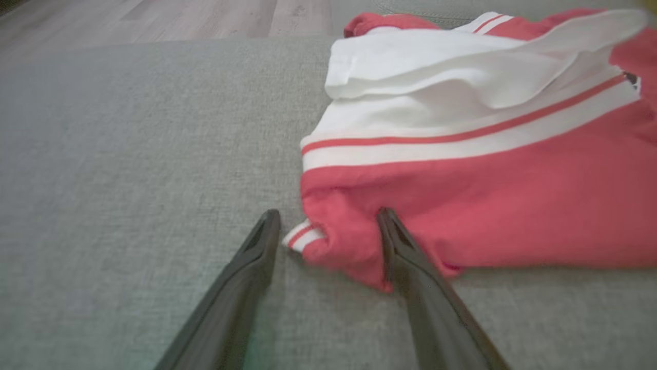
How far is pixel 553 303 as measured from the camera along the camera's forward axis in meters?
0.081

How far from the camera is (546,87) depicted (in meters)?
0.099

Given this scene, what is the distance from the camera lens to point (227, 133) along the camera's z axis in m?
0.131

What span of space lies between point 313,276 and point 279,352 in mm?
25

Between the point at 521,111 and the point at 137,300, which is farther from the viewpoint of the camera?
the point at 521,111

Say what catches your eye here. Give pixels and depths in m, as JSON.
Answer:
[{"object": "red jersey", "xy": [487, 205], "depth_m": 0.096}]

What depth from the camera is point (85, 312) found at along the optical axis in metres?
0.080

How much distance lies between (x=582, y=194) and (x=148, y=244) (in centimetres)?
16.8

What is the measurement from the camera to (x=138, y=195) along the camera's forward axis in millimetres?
108

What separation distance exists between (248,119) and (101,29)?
1499 millimetres

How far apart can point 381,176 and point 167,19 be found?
58.47 inches

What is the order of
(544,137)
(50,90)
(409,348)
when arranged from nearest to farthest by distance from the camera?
(409,348), (544,137), (50,90)

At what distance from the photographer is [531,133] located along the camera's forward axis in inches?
4.05

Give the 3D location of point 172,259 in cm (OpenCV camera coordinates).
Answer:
(-5.7, 2.4, 9.1)

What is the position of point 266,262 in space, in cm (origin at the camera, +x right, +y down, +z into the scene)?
(-2.0, 2.2, 8.1)

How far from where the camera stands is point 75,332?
0.252ft

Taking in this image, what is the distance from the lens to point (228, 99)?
150mm

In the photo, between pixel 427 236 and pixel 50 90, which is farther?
pixel 50 90
